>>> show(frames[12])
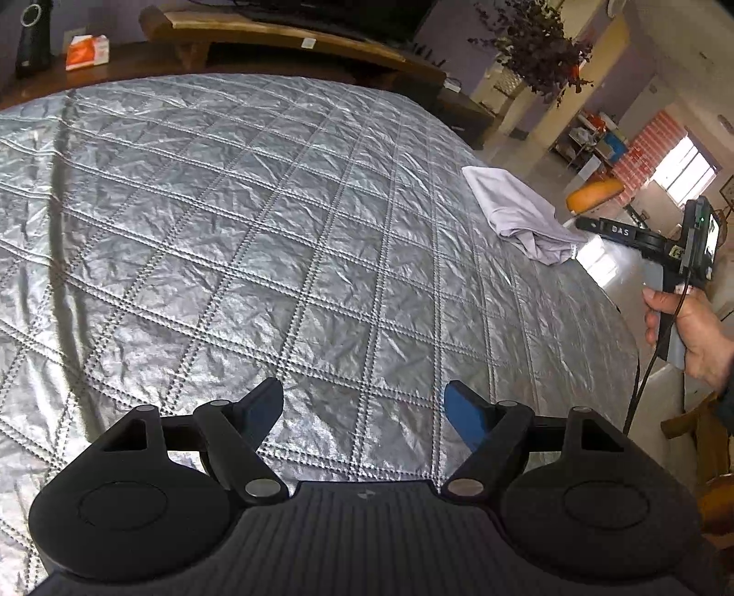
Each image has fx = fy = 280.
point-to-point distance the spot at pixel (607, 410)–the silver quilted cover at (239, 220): 43.2 centimetres.
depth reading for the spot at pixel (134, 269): 15.1 centimetres.
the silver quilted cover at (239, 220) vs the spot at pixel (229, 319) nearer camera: The spot at pixel (229, 319).
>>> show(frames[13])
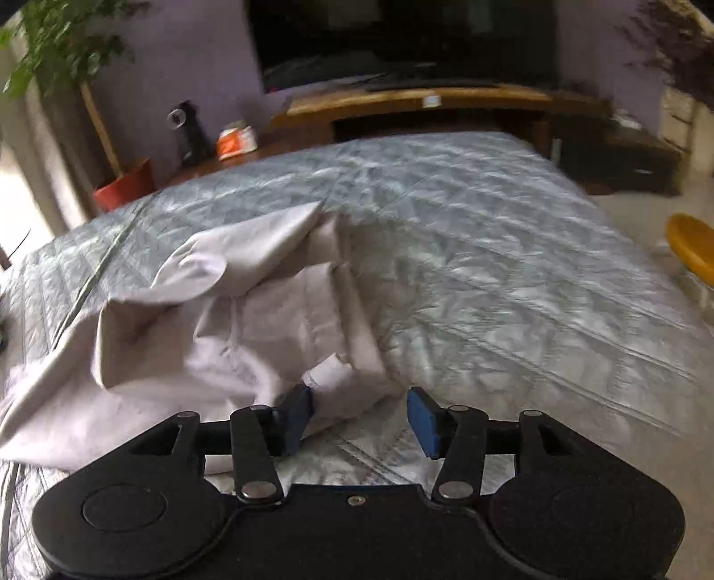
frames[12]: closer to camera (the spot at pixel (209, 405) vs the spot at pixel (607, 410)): The spot at pixel (209, 405).
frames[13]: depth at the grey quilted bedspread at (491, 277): 18.9 centimetres.
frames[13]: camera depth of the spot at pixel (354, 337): 16.5 centimetres.
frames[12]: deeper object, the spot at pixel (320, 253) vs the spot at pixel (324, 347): The spot at pixel (320, 253).
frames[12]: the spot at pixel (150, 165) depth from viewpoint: 20.2 centimetres.
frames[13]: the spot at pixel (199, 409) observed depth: 14.1 centimetres.
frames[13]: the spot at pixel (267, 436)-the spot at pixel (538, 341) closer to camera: The spot at pixel (267, 436).
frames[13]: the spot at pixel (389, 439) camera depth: 12.9 centimetres.
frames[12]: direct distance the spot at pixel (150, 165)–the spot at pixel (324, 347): 22.0 centimetres.
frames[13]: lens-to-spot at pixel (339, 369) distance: 12.9 centimetres.
